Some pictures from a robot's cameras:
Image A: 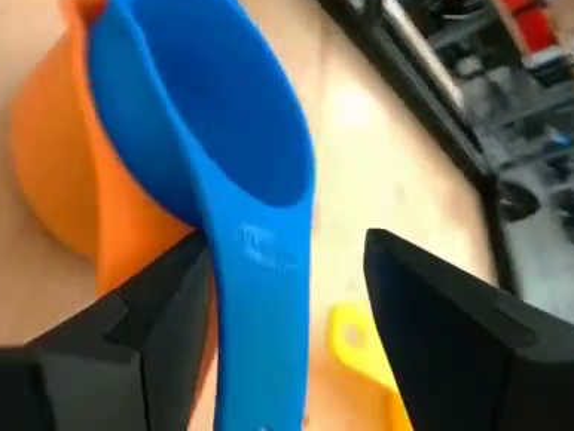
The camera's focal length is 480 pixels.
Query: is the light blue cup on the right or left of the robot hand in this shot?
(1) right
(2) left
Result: 2
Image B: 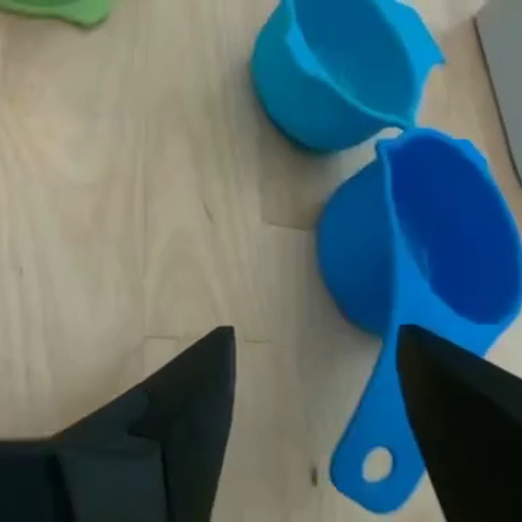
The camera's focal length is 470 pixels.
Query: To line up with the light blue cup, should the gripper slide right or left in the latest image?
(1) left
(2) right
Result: 2
